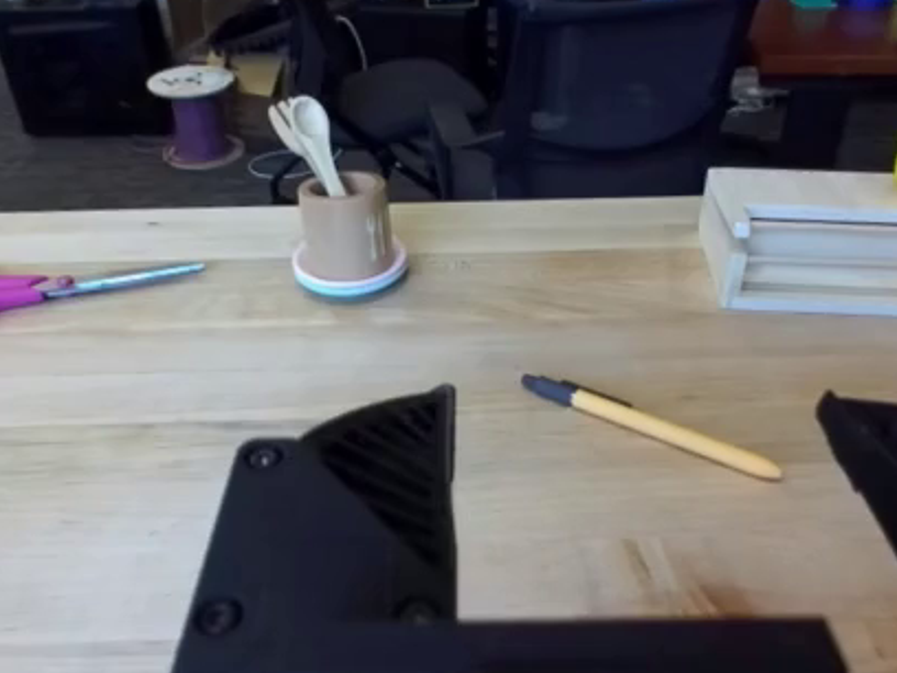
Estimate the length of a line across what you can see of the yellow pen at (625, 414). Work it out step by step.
Actual size: about 14.1 cm
Edges: (522, 376), (781, 474)
Size in the image = sqrt((781 - 522)^2 + (474 - 376)^2) = 277 px
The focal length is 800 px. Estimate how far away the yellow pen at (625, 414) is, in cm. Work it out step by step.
Distance from the camera = focal length * actual size / size in the image = 800 * 14.1 / 277 = 40.7 cm
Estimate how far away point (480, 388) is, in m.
0.451
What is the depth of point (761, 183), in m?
0.535
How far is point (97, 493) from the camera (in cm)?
39.6
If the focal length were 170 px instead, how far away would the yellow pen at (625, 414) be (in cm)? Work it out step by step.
Distance from the camera = focal length * actual size / size in the image = 170 * 14.1 / 277 = 8.7 cm
